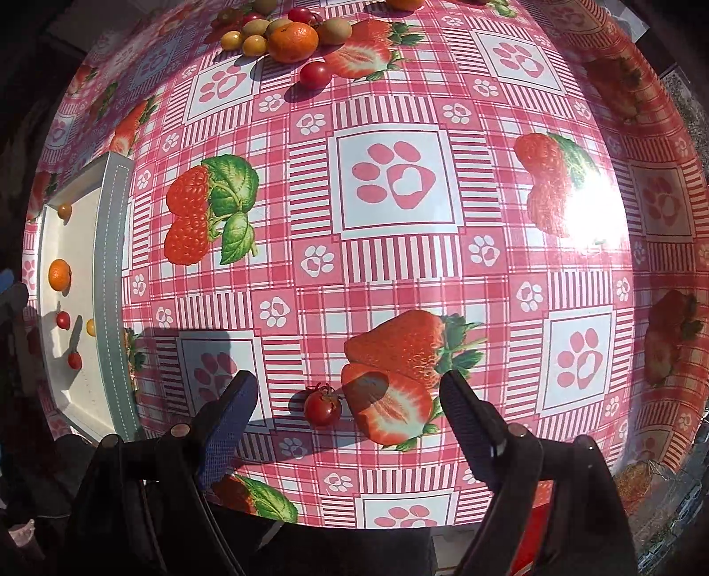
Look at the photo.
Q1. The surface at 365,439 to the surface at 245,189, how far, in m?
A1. 0.180

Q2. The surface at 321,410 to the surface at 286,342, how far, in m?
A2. 0.047

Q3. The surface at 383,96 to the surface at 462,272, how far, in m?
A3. 0.127

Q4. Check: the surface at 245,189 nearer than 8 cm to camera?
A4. no

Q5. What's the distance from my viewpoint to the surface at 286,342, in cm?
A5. 16.2

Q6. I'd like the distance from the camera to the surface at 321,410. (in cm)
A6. 14.2

